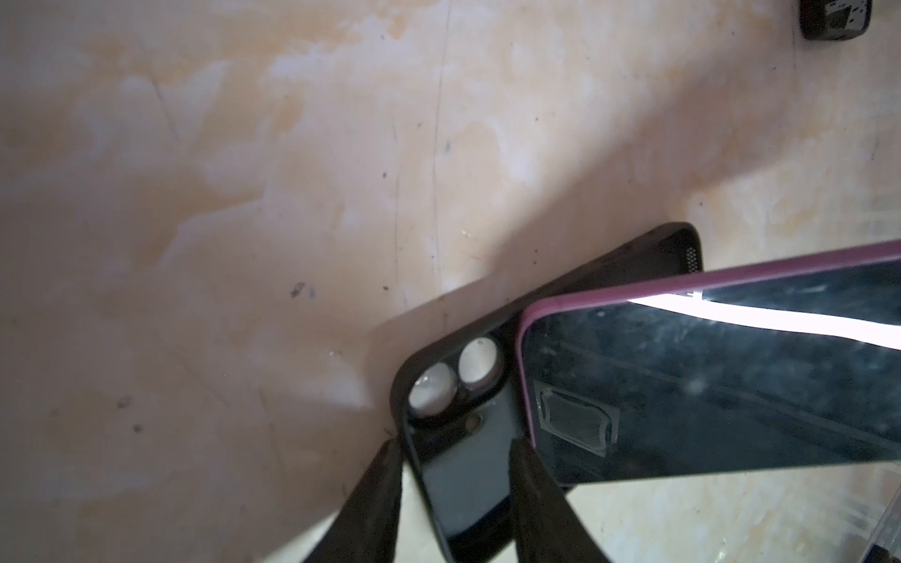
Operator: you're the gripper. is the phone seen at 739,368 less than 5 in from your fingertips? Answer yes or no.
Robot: Yes.
